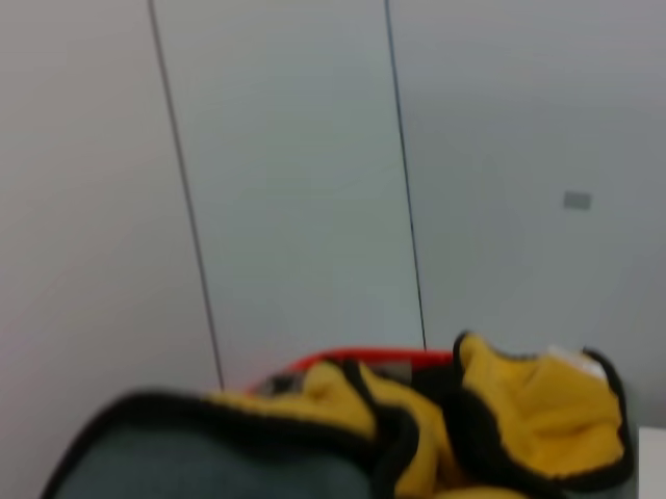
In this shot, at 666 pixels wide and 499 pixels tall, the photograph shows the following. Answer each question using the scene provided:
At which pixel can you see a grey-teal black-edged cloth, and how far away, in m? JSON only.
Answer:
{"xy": [208, 462], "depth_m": 0.292}

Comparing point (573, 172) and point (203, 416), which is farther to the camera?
point (573, 172)

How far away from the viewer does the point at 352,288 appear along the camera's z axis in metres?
0.647

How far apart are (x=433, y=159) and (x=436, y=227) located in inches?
3.23

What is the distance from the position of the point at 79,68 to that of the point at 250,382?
26.4 centimetres

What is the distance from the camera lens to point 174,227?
1.440 feet

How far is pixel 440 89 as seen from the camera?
72.2 cm

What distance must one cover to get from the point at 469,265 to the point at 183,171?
1.409 feet

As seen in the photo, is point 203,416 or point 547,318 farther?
point 547,318

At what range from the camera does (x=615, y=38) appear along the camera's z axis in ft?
2.159

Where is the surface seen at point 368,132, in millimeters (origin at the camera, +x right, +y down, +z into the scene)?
(46, -128, 678)

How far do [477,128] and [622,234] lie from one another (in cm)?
19.7

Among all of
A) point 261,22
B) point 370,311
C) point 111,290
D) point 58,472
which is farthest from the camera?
point 370,311

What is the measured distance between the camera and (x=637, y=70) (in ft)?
2.162

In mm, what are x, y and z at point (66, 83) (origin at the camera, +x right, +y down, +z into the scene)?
(-149, -97, 367)

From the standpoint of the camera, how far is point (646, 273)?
704mm

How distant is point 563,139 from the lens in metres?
0.699

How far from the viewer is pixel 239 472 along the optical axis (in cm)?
28.7
